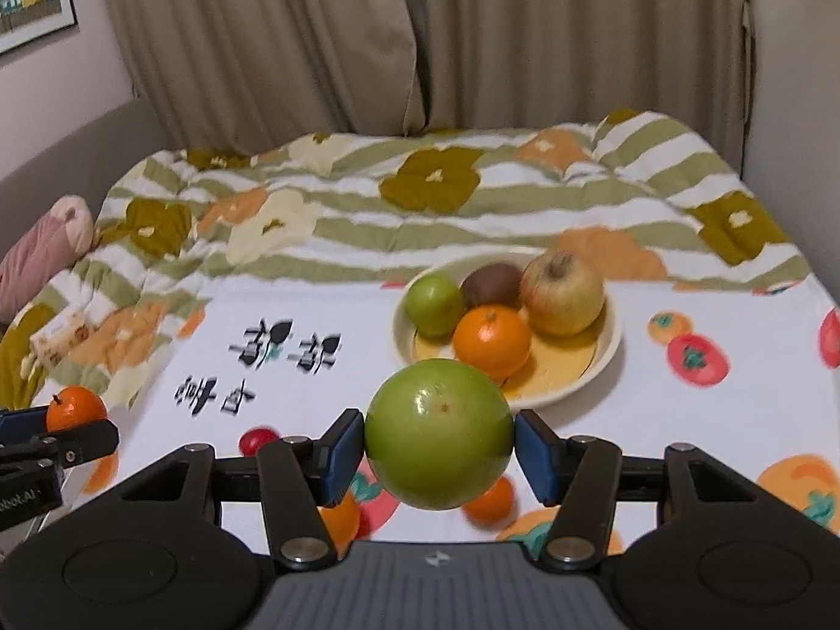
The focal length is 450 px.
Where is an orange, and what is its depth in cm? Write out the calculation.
Location: (490, 338)
Endpoints: (461, 319), (527, 359)
Size in pixels = sqrt((527 - 461)^2 + (359 - 319)^2) = 77 px
Physical size: about 6.0 cm
Depth = focal length * physical size / size in pixels = 450 * 6.0 / 77 = 35.1 cm
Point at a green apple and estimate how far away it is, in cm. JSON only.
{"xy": [436, 423], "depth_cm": 12.1}
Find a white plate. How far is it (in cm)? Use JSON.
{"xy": [403, 330], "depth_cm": 39.5}
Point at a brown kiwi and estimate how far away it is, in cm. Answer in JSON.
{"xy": [494, 284], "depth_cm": 40.1}
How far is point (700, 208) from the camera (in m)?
0.841
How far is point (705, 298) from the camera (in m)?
0.401
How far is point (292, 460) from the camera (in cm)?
8.9
